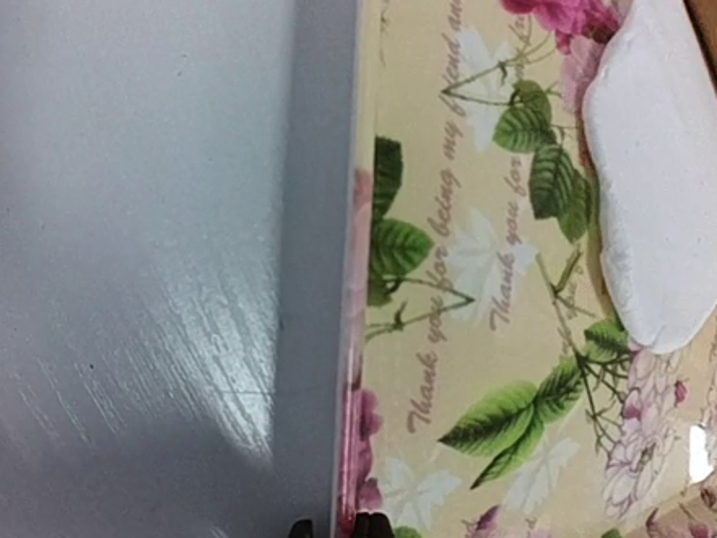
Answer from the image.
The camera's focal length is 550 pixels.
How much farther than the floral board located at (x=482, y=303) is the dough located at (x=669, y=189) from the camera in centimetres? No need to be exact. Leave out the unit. 2
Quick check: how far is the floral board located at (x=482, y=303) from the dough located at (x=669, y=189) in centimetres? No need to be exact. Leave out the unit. 7
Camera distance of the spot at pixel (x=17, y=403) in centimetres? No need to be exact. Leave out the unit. 7
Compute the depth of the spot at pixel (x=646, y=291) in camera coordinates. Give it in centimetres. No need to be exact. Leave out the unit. 13
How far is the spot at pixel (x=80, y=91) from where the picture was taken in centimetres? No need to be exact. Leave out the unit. 7
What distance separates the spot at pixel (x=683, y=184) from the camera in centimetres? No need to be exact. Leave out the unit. 13
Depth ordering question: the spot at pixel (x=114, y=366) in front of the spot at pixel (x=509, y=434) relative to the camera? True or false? true
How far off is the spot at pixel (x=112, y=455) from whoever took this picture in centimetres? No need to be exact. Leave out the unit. 8
